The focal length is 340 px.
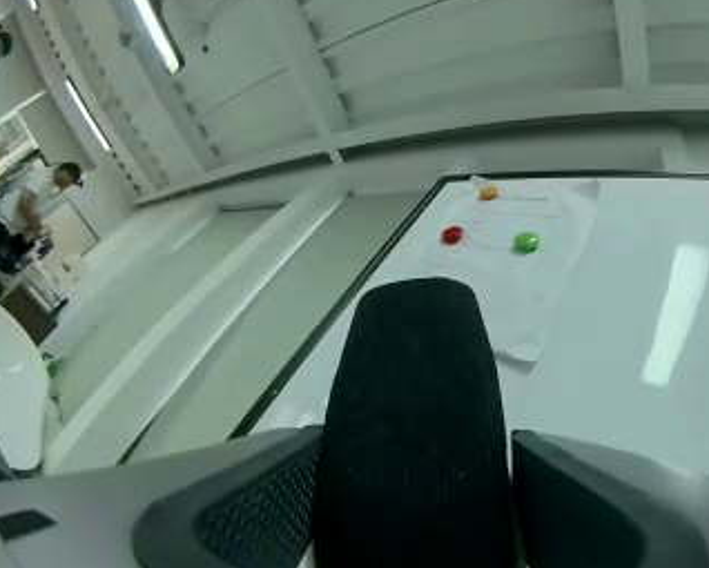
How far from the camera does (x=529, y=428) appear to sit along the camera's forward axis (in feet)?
0.69

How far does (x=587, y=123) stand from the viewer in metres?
1.17

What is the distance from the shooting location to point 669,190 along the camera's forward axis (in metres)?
0.30

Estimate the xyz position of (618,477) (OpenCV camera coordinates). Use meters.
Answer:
(0.059, 0.047, 0.057)

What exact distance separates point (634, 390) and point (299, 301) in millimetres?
1404

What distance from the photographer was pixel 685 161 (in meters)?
0.74

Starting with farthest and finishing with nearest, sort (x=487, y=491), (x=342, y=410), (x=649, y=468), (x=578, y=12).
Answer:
1. (x=578, y=12)
2. (x=342, y=410)
3. (x=487, y=491)
4. (x=649, y=468)

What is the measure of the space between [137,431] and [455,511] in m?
1.85

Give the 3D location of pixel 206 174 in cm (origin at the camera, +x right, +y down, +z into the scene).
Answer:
(-157.6, -111.1, 335.5)

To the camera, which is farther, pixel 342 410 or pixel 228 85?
pixel 228 85

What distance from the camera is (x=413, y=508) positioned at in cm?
8.0

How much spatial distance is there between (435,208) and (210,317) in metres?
1.44

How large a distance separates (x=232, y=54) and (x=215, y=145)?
3.790ft

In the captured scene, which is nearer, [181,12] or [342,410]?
[342,410]

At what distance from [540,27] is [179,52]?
2.43 metres

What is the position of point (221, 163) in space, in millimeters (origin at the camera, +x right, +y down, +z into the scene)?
(-1410, -1225, 3342)

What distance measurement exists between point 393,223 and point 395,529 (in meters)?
1.57

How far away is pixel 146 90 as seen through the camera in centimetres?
319.7

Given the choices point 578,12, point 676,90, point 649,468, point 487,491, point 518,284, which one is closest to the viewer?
point 649,468

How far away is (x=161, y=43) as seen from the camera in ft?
6.61

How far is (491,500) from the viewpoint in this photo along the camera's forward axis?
0.08 meters

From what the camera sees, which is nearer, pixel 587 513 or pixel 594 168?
pixel 587 513

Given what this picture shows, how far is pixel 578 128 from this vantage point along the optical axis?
3.850ft
